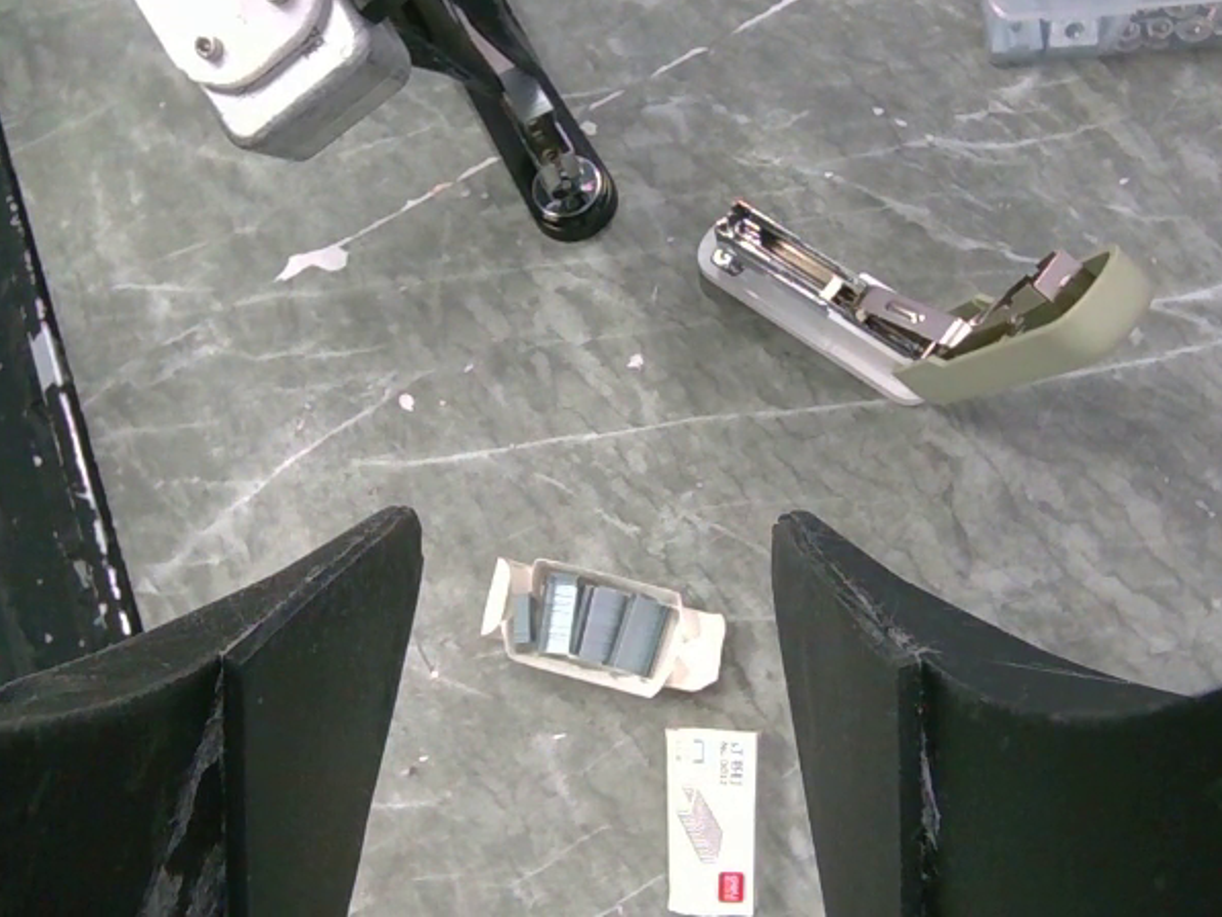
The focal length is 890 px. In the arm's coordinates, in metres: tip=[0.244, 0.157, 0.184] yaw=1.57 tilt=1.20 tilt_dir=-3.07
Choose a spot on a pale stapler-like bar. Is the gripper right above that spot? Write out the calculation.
Pale stapler-like bar: pixel (934, 355)
Going straight down, the gripper lands at: (695, 630)
Gap right in the picture ≈ 0.082 m
Gap up in the picture ≈ 0.083 m
Picture right, in the arm's axes = (cos(yaw), sin(yaw)) = (cos(1.57), sin(1.57)) = (0.001, 1.000)
Picture up, in the arm's axes = (-sin(yaw), cos(yaw)) = (-1.000, 0.001)
Move = gap right × picture right + gap up × picture up = 0.082 × (0.001, 1.000) + 0.083 × (-1.000, 0.001) = (-0.083, 0.082) m
Target = tip + move = (0.244, 0.157) + (-0.083, 0.082) = (0.161, 0.239) m
Distance to move = √((-0.083)² + 0.082²) = 0.117 m
Lined up (within 0.02 m)? 0.117 ≥ 0.02, so no
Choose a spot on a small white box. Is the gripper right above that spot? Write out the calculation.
Small white box: pixel (711, 754)
Going straight down, the gripper lands at: (695, 630)
Gap right in the picture ≈ 0.005 m
Gap up in the picture ≈ -0.040 m
Picture right, in the arm's axes = (cos(yaw), sin(yaw)) = (cos(1.57), sin(1.57)) = (0.001, 1.000)
Picture up, in the arm's axes = (-sin(yaw), cos(yaw)) = (-1.000, 0.001)
Move = gap right × picture right + gap up × picture up = 0.005 × (0.001, 1.000) + (-0.040) × (-1.000, 0.001) = (0.040, 0.005) m
Target = tip + move = (0.244, 0.157) + (0.040, 0.005) = (0.284, 0.162) m
Distance to move = √(0.040² + 0.005²) = 0.040 m
Lined up (within 0.02 m)? 0.040 ≥ 0.02, so no
